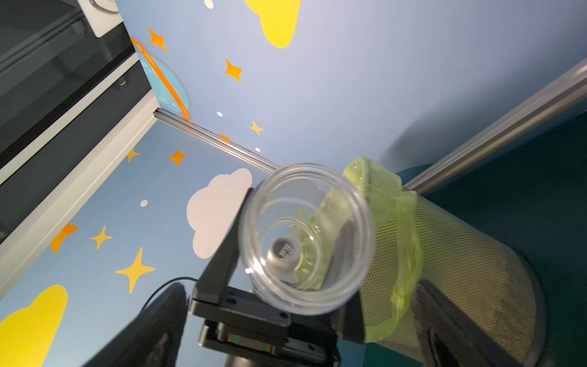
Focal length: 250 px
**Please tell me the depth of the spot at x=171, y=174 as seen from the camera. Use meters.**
Around 0.851 meters

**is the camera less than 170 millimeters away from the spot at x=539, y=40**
No

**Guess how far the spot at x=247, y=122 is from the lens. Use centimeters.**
Around 77.4 centimeters

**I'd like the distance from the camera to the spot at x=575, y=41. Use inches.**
Around 12.5 inches

